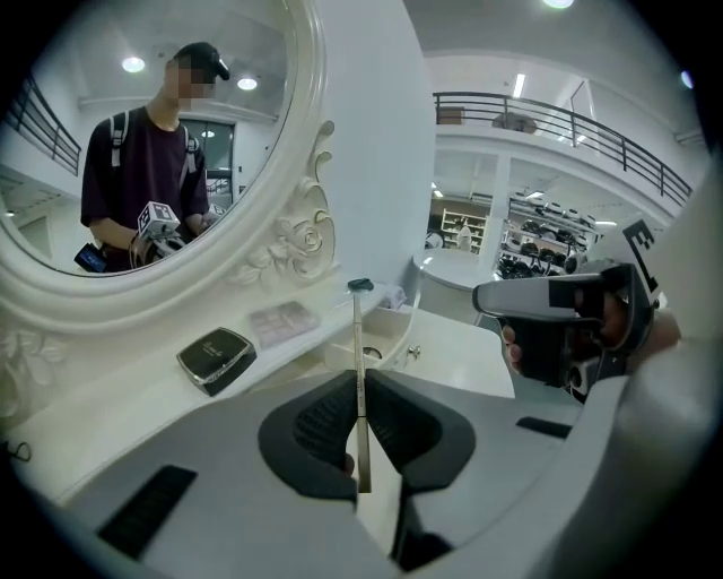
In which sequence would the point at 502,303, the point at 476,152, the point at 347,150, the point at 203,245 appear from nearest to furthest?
the point at 502,303 < the point at 203,245 < the point at 347,150 < the point at 476,152

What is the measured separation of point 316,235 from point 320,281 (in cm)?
10.4

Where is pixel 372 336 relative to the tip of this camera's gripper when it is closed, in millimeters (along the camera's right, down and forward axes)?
(17, 51, 246)

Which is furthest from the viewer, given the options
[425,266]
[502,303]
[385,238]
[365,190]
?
[425,266]

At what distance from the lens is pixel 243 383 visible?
0.135m

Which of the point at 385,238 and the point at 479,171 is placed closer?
the point at 385,238

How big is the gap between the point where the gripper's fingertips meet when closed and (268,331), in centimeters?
14.7

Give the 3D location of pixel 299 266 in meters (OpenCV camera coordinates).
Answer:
(-0.113, -0.040, 0.308)

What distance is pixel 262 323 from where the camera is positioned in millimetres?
207

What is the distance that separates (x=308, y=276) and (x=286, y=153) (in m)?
0.221

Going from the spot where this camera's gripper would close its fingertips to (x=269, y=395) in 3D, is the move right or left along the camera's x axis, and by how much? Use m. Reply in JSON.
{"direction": "left", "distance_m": 0.053}

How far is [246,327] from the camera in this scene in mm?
196

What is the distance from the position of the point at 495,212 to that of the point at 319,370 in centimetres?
371.3

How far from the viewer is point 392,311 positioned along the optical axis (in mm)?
333

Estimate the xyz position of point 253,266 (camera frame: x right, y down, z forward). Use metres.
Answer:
(-0.162, -0.032, 0.236)

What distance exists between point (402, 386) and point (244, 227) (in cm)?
24.6

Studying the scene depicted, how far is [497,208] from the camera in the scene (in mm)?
2470

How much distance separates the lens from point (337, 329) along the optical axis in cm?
23.3

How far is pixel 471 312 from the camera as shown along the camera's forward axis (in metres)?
0.857

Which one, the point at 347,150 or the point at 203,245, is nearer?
the point at 203,245

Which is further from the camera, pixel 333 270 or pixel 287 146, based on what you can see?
pixel 333 270

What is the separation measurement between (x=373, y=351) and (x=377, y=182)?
538 millimetres

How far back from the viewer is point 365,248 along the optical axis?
1.935 feet

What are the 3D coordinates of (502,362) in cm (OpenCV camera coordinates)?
(29.8, 15.8, 28.4)

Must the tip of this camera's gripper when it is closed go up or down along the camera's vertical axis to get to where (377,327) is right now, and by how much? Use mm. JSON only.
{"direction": "down", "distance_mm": 31}

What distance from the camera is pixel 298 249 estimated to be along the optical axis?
285 millimetres

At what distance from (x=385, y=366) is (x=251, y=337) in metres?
0.165
